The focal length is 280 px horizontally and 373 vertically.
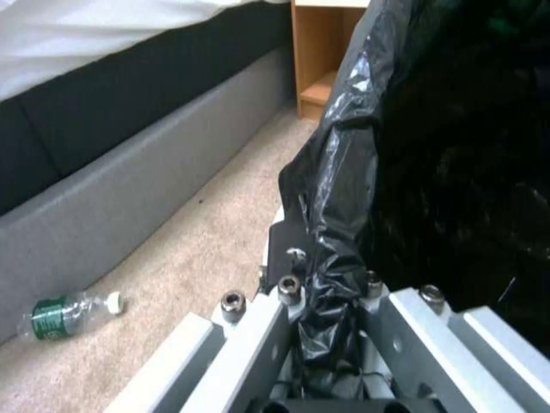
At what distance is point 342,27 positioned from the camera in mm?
967

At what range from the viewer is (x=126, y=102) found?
0.550 meters

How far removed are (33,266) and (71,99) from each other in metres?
0.242

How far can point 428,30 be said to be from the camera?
0.110 metres

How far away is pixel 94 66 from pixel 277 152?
1.551 feet

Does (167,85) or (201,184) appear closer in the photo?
(167,85)

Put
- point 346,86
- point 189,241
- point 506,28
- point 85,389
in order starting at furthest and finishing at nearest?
point 189,241 > point 85,389 > point 506,28 > point 346,86

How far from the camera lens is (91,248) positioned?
569 mm

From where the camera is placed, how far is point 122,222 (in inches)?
23.70

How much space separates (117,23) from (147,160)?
0.681ft

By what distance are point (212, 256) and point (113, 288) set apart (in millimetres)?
215

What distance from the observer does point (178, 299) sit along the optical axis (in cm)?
54.1

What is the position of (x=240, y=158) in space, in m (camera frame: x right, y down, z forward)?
(-0.098, -0.122, 0.832)

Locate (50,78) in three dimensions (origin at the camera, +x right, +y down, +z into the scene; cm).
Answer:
(-36.7, -16.7, 44.6)

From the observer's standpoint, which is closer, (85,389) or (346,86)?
(346,86)

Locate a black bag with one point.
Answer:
(354,172)

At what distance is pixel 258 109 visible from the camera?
2.856 ft

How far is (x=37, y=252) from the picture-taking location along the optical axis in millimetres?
502
